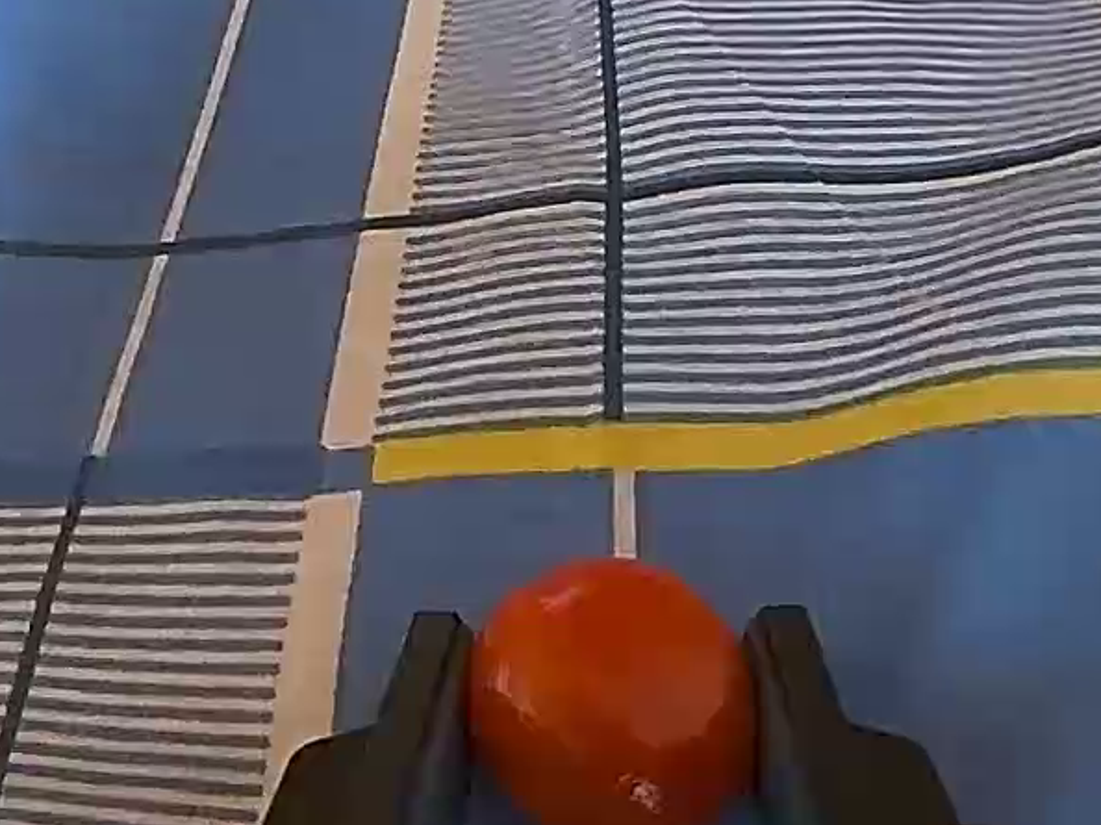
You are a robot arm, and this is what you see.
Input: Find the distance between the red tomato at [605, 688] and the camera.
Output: Approximately 4 inches.
